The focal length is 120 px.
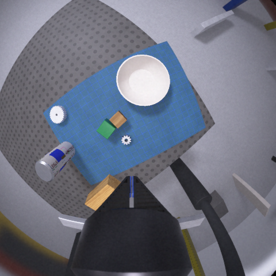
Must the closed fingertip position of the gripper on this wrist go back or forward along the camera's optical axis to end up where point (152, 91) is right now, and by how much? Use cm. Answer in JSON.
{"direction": "forward", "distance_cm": 13.5}

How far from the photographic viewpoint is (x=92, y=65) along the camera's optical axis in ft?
0.86

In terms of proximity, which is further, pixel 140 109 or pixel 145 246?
pixel 140 109

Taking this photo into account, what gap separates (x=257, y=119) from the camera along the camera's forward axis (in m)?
1.14

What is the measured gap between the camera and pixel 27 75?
9.37 inches

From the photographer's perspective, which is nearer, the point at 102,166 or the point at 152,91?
the point at 152,91

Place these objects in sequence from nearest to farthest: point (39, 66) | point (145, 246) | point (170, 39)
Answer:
point (145, 246), point (39, 66), point (170, 39)

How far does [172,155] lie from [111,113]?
8.34 inches

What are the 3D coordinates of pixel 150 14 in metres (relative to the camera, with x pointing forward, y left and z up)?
(0.722, -0.139, 1.153)

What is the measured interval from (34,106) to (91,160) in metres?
0.26

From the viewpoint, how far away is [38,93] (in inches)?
10.38

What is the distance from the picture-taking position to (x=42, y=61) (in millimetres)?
234

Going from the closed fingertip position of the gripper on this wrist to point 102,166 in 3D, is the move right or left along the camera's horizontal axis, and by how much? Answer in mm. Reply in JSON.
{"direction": "left", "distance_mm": 99}

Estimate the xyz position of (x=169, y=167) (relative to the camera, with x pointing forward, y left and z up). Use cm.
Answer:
(118.3, -31.8, -29.8)

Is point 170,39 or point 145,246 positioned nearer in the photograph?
point 145,246

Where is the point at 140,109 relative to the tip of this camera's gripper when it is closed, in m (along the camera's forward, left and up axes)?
(0.152, -0.015, 0.126)

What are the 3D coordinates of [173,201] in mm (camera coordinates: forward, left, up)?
(1349, -460, -794)

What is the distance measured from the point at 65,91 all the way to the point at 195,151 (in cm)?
120.8

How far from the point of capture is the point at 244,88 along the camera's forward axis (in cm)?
100.1

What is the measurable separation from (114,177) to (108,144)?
0.366 ft

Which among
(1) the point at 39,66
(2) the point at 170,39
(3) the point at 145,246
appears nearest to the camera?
(3) the point at 145,246

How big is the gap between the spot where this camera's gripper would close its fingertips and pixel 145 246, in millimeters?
115

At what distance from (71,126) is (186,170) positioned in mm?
579

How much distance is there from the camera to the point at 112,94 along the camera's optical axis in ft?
0.95

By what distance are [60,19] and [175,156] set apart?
0.58 meters

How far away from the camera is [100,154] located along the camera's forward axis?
33.4cm

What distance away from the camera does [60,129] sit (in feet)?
0.99
